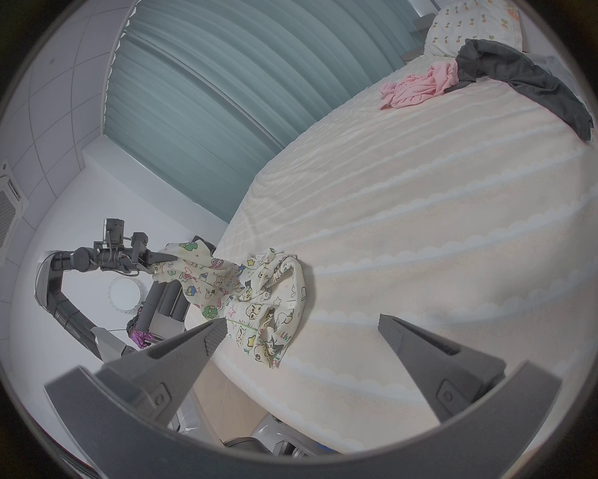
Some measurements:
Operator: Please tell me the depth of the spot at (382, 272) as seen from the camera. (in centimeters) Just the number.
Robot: 19.3
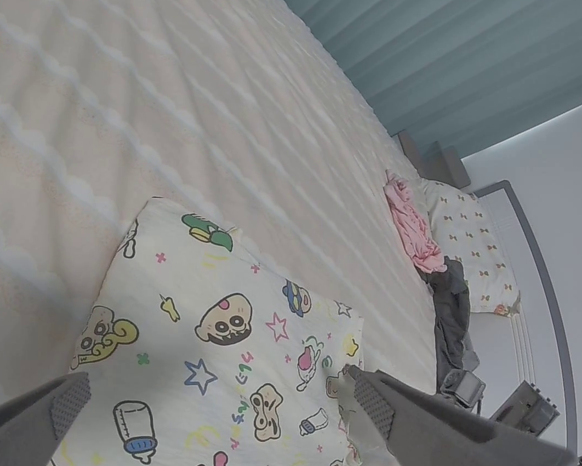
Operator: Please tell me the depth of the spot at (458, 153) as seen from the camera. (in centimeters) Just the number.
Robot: 178.3
